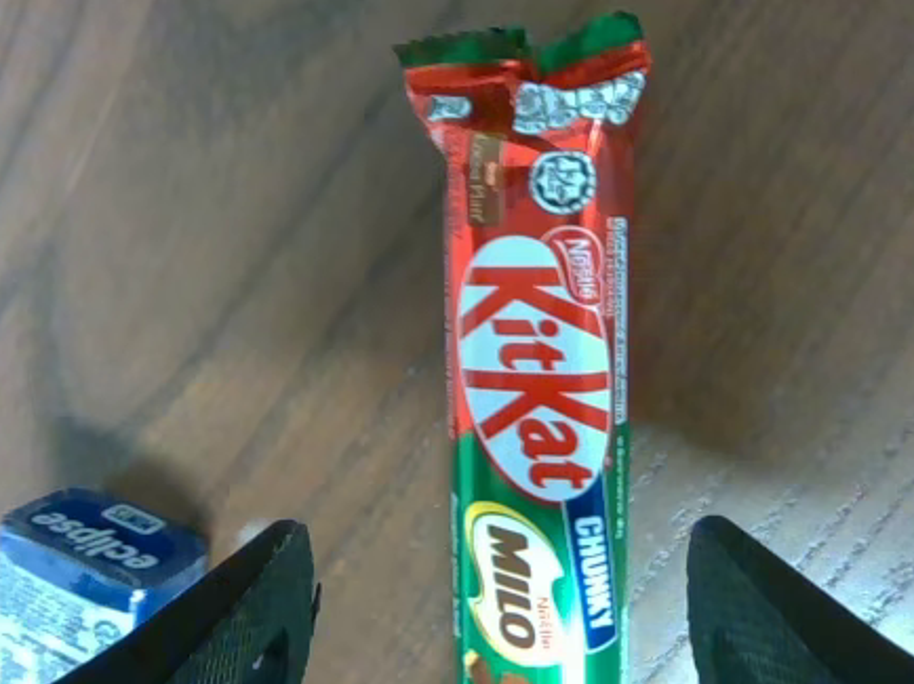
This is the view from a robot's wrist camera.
Prompt: To shift a digital zoom from framing the small blue packet near <93, 558> to framing the KitKat bar near <525, 106>, which horizontal direction must the view pan in the image, right or left?
Response: right

Prompt: Mirror the photo across its vertical centre line. From the KitKat bar near <525, 106>, which way is the small blue packet near <93, 558> now, right or left?
Response: right

Prompt: Which is nearer to bumping into the bottom border of the picture: the small blue packet near <93, 558> or the KitKat bar near <525, 106>?
Response: the small blue packet

